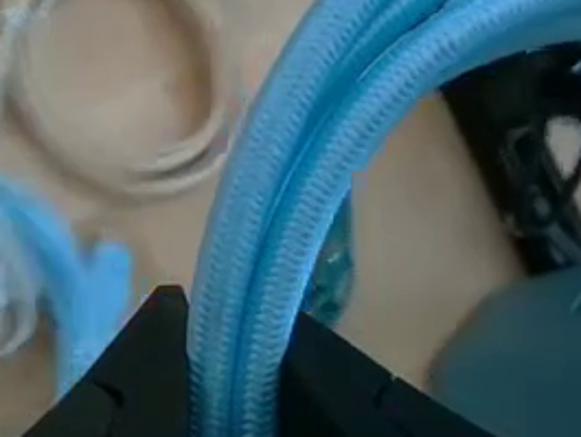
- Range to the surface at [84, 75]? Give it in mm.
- Estimated at 323 millimeters.
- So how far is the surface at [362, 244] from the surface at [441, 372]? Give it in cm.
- The distance is about 8.7 centimeters.
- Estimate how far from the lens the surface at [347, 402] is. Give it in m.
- About 0.073 meters from the camera.
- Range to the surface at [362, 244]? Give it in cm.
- 43.8 centimeters, roughly.
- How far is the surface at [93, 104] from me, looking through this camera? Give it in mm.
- Somewhere near 324 millimeters.
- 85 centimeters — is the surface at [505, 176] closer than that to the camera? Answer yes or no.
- Yes
